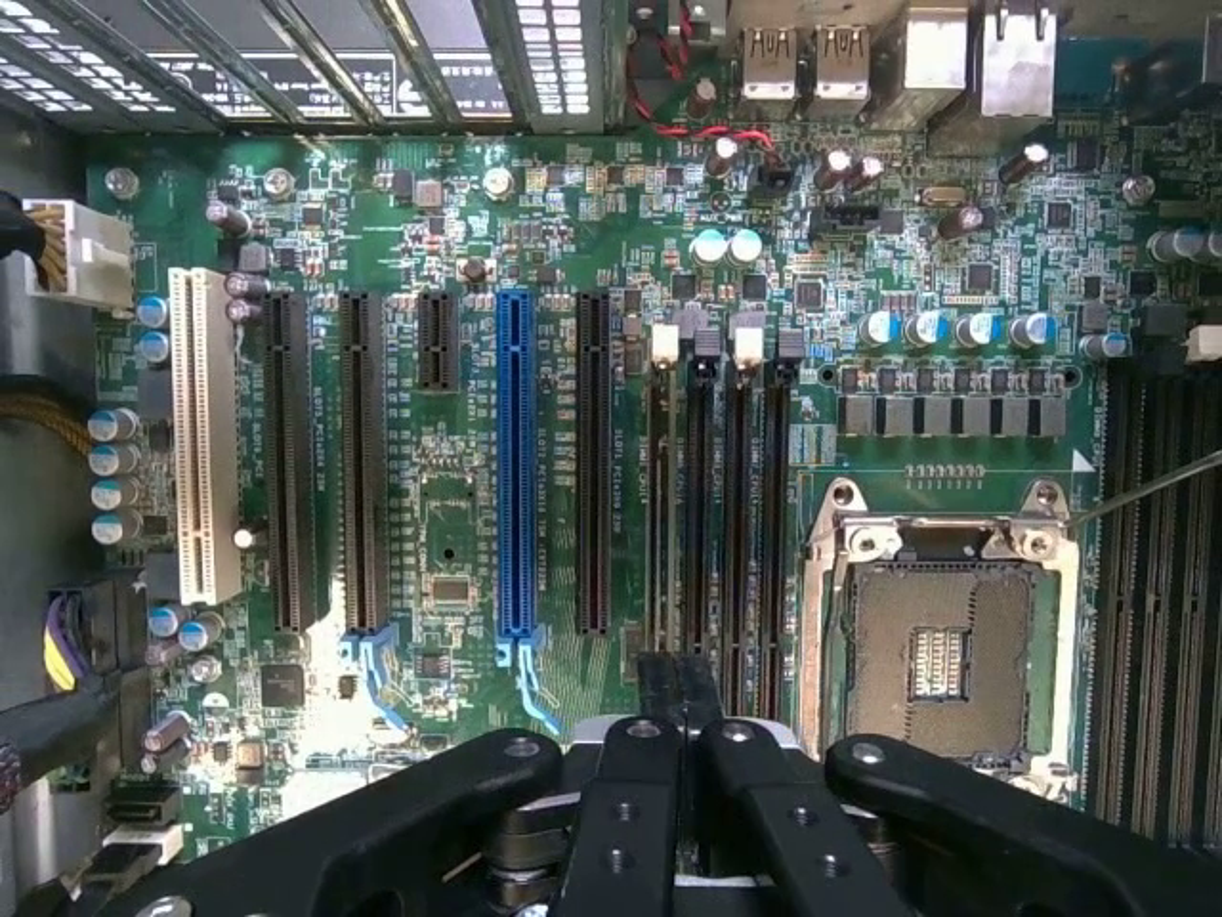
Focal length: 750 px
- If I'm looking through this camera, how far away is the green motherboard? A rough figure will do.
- 20 centimetres
